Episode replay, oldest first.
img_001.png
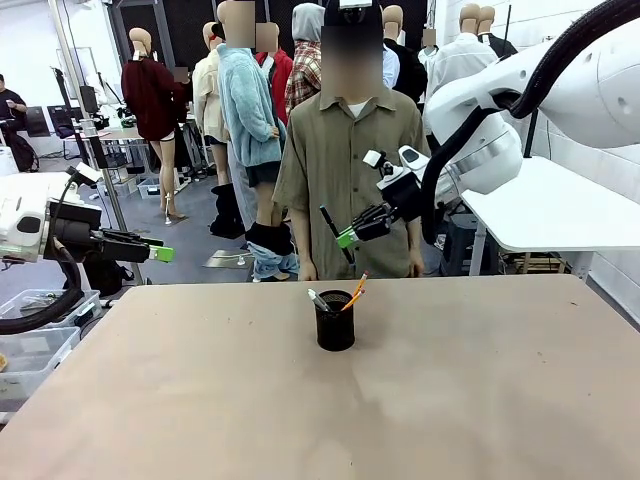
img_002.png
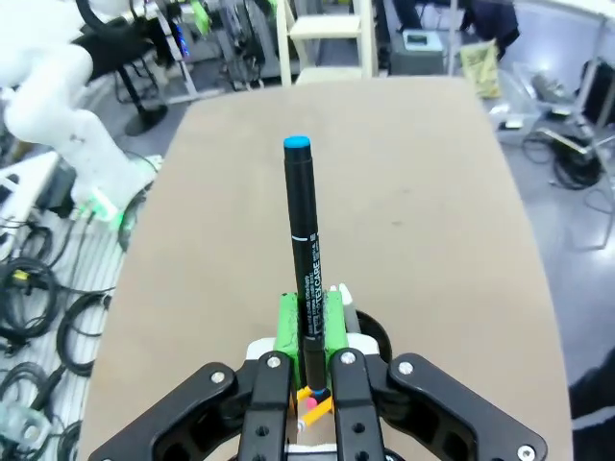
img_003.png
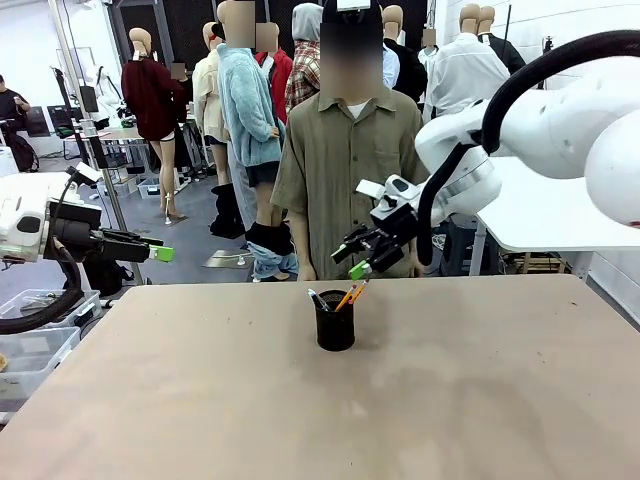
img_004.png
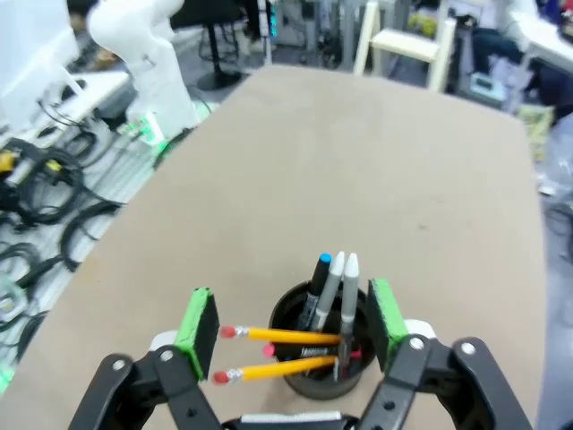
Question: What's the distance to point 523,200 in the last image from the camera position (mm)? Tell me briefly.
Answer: Approximately 400 mm.

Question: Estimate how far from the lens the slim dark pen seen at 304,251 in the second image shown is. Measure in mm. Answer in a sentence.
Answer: The camera is 118 mm from the slim dark pen seen at 304,251 in the second image shown.

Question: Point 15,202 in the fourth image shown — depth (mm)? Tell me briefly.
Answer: Close to 657 mm.

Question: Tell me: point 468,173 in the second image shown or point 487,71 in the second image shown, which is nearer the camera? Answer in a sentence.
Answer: Point 468,173 in the second image shown sits closer.

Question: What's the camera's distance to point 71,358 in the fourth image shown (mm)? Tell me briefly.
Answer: Estimated at 304 mm.

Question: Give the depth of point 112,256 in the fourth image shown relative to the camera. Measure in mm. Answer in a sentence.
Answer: The depth is 393 mm.

